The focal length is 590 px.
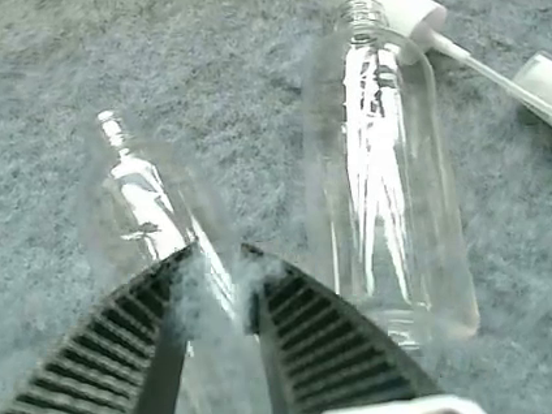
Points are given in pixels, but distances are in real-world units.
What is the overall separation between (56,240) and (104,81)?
2.63 inches

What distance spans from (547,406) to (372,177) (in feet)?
0.25

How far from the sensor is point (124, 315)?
109mm

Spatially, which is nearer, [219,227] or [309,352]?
[309,352]

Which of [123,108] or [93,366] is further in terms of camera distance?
[123,108]

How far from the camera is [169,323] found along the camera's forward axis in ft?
0.37

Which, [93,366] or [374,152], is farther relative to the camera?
[374,152]

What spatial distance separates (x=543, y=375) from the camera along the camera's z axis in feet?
0.56

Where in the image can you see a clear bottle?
[142, 210]

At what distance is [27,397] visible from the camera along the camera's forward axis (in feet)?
0.29

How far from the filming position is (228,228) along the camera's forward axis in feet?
0.63

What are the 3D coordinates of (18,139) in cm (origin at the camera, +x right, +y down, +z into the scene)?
(-9.6, -2.5, 21.2)

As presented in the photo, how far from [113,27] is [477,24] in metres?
0.14

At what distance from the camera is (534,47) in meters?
0.22

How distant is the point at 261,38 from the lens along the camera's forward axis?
228 millimetres

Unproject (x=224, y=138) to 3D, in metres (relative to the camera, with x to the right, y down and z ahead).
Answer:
(-0.018, -0.024, 0.209)

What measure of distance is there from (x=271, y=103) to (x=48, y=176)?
8.5 cm

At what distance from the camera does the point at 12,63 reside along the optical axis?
22.9cm
